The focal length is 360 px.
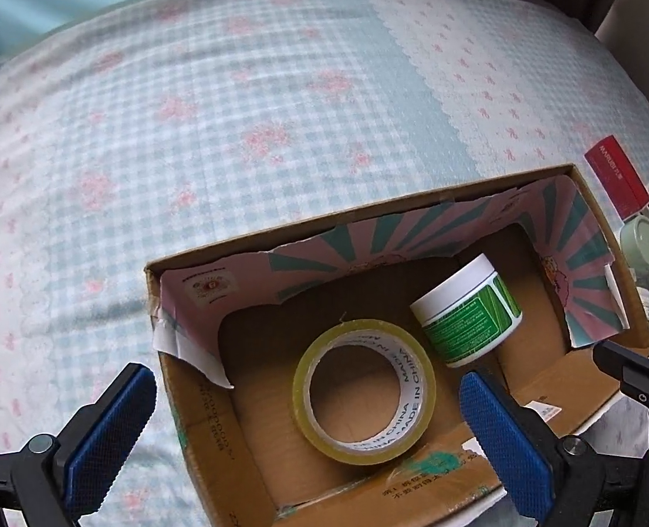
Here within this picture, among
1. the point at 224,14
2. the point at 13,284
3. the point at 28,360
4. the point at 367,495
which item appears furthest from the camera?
the point at 224,14

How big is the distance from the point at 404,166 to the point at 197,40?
0.299 m

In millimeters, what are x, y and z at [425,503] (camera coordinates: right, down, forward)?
(55, 126, 154)

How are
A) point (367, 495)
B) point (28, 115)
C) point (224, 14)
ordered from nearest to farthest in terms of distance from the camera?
point (367, 495) < point (28, 115) < point (224, 14)

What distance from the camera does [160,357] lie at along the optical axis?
0.156 metres

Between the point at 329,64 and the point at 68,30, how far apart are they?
0.401 m

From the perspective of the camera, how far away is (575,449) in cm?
6.3

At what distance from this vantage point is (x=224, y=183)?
30.0cm

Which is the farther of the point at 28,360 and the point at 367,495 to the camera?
the point at 28,360

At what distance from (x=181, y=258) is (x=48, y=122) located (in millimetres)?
328

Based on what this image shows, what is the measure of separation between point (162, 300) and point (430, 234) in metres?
0.179

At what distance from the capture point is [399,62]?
382mm

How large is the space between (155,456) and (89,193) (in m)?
0.241

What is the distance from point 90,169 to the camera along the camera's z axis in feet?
0.957

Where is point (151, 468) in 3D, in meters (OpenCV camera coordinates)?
(-0.127, 0.153, 0.213)

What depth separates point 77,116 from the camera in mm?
313

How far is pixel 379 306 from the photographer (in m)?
0.273

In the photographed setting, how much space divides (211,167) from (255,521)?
0.280 m

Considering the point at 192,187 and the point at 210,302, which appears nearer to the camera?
the point at 210,302

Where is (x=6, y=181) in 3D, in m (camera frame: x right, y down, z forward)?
(-0.355, -0.094, 0.278)

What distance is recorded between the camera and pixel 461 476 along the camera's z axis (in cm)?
16.8

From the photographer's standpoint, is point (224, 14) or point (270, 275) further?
point (224, 14)

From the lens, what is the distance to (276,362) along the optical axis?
249mm
